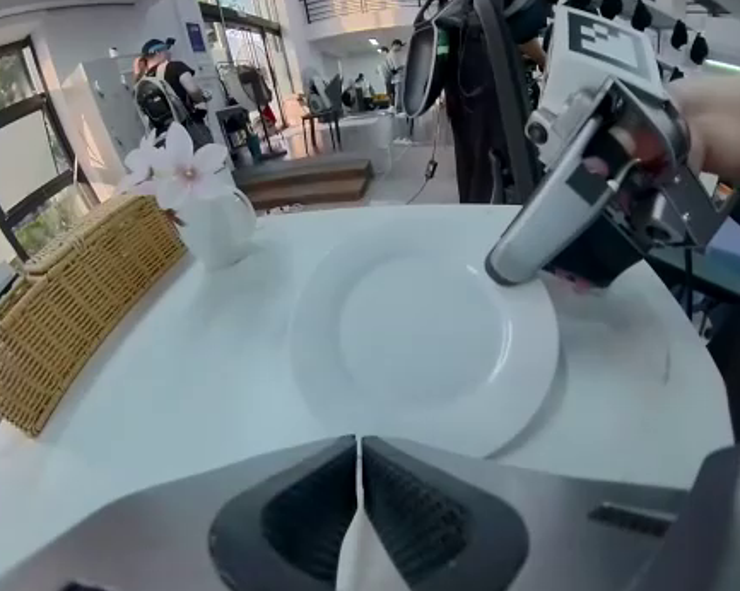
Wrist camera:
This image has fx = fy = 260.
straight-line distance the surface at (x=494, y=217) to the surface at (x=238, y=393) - 30.7 cm
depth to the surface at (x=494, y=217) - 28.0 cm
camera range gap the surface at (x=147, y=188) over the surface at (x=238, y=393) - 3.6 cm
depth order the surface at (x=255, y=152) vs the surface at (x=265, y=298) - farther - the surface at (x=255, y=152)
